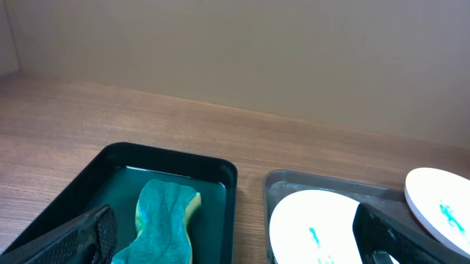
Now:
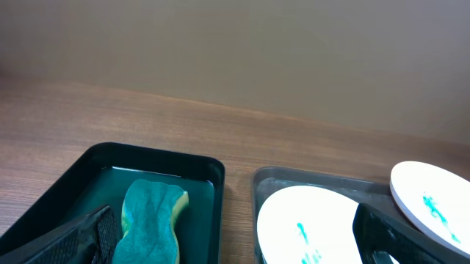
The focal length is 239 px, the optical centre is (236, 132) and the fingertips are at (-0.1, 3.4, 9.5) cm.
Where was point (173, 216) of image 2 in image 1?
[186, 217]
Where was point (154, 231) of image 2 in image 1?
[168, 231]
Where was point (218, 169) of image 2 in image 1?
[230, 171]
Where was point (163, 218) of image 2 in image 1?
[176, 218]
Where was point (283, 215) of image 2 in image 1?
[295, 219]
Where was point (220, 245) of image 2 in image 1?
[233, 248]
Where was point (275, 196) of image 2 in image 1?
[287, 200]
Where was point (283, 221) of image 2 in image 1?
[295, 225]
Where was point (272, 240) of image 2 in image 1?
[285, 244]
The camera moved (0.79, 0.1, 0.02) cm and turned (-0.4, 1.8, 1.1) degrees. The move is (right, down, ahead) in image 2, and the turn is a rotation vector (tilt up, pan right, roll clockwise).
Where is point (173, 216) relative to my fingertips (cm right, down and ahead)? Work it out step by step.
In image 1: (186, 217)
Lens distortion: small
Corrected for the turn = (186, 217) rotated by (0.4, -1.8, -1.1) degrees = (180, 217)
Shift in x = 180 - 173 = 7 px, too small to triangulate
Depth by eye ≈ 26.6 cm
Right of the camera = (x - centre x) * depth / focal length = (173 - 236) * 26.6 / 239 = -7.0 cm
Down from the camera = (y - centre y) * depth / focal length = (216 - 132) * 26.6 / 239 = 9.3 cm
From the fingertips = (right, down, depth) - fingertips = (-7.0, 9.3, 26.6) - (-0.1, 3.4, 9.5) = (-6.9, 5.9, 17.1) cm
Between the fingers? no
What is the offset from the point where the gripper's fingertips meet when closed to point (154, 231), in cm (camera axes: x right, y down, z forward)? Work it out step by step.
In image 1: (168, 231)
Lens distortion: small
Corrected for the turn = (168, 231) rotated by (0.4, -1.8, -1.1) degrees = (162, 231)
Shift in x = 162 - 154 = 8 px, too small to triangulate
Depth by eye ≈ 23.8 cm
Right of the camera = (x - centre x) * depth / focal length = (154 - 236) * 23.8 / 239 = -8.2 cm
Down from the camera = (y - centre y) * depth / focal length = (231 - 132) * 23.8 / 239 = 9.9 cm
From the fingertips = (right, down, depth) - fingertips = (-8.2, 9.9, 23.8) - (-0.1, 3.4, 9.5) = (-8.1, 6.5, 14.3) cm
Between the fingers? no
